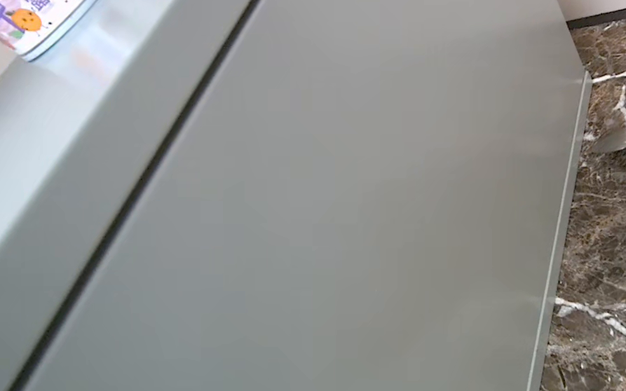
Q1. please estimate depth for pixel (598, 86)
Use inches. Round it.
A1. 17 in

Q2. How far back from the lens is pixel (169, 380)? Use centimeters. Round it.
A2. 17 cm

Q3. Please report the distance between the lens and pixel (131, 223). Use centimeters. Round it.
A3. 16 cm

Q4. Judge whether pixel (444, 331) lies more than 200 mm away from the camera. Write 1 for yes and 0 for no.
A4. 1

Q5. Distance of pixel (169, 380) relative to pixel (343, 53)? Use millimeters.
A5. 134 mm

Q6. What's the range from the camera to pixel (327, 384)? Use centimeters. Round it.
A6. 21 cm

